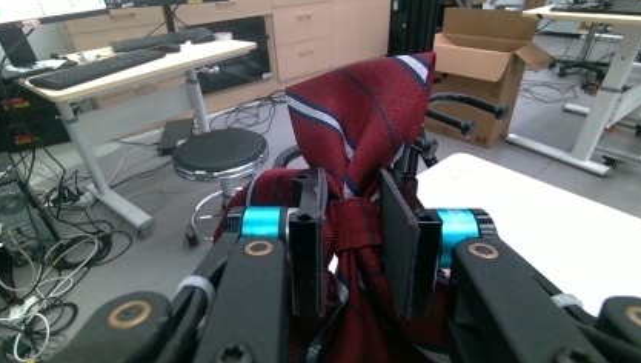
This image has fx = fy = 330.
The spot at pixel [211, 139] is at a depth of 1173 millimetres.
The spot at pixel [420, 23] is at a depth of 1146 millimetres.
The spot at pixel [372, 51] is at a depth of 3403 millimetres.
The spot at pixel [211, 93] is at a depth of 2504 millimetres.
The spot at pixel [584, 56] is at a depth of 3142 millimetres.
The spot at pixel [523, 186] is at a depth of 525 millimetres.
